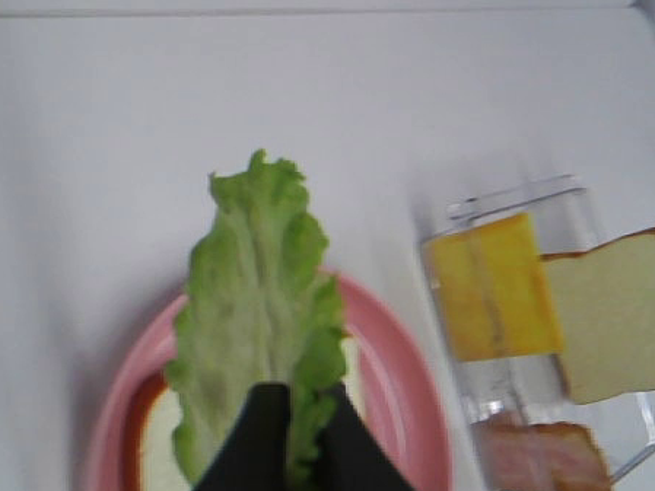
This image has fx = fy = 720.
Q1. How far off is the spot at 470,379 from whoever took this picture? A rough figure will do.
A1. 46 centimeters

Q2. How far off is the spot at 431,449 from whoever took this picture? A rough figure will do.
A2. 41 centimeters

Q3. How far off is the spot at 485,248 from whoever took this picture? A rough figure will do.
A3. 43 centimeters

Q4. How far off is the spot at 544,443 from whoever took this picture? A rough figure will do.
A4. 42 centimeters

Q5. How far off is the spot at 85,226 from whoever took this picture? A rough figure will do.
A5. 34 centimeters

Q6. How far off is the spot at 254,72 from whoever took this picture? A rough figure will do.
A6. 42 centimeters

